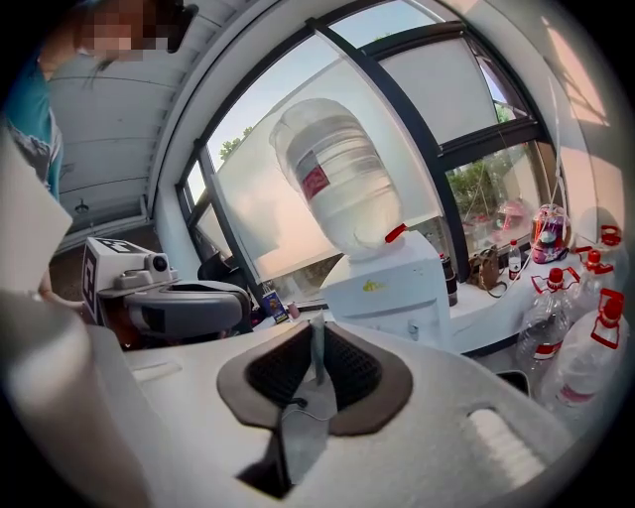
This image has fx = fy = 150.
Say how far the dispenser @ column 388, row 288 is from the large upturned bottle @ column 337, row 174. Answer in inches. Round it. About 11 inches
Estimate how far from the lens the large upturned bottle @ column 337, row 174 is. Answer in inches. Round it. About 12 inches
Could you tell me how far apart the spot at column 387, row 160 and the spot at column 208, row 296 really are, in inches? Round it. About 38 inches
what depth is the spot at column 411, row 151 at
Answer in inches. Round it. About 25 inches
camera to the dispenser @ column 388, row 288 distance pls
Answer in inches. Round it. About 12 inches
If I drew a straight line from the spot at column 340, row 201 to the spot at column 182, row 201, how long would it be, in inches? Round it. About 101 inches
